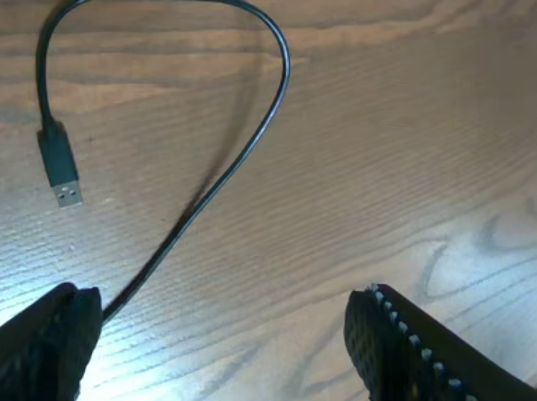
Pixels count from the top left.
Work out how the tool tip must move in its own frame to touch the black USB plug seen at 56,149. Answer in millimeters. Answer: 91 mm to the left, 35 mm down, 149 mm forward
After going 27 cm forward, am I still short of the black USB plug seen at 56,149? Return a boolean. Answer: False
